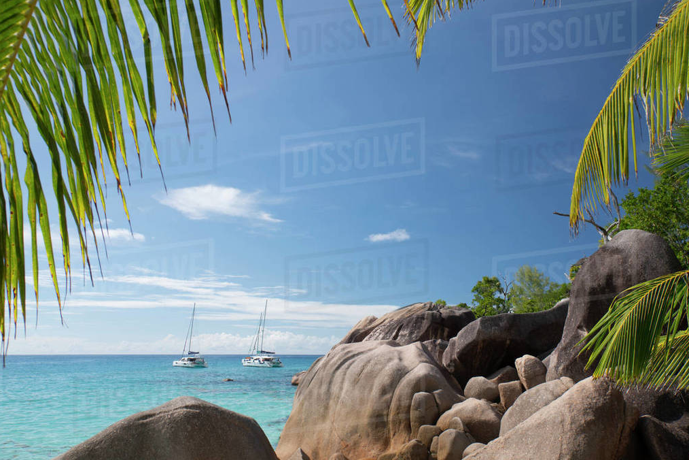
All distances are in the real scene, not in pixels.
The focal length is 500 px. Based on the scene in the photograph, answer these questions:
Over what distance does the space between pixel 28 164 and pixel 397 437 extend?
8.30 meters

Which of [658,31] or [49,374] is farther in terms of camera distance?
[49,374]

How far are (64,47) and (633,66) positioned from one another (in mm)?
4228

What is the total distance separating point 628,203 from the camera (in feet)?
79.3

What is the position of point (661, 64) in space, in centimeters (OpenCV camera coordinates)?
(240, -124, 374)

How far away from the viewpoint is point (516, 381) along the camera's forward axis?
9.89 m

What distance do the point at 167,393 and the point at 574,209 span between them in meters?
35.9

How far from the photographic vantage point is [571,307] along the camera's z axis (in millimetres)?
9203

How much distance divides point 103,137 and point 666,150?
4550 mm

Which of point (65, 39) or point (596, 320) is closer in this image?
point (65, 39)

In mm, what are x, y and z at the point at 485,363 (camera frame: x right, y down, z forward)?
(3615, 3421, 12775)

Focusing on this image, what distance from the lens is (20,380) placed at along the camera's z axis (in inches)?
1773

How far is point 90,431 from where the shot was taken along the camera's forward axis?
67.8ft

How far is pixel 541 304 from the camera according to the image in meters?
38.4

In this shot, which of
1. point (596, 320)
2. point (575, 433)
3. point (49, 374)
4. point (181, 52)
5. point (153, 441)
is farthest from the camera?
point (49, 374)

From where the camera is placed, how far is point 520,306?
41697mm

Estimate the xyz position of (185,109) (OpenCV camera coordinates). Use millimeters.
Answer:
(-355, -268, 1113)

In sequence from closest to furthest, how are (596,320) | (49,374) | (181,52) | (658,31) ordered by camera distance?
(181,52), (658,31), (596,320), (49,374)

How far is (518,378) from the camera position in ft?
37.7

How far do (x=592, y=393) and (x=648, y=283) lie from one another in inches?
68.2

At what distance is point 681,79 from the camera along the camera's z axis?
356 cm

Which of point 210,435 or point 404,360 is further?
point 404,360

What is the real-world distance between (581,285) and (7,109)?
31.1 feet
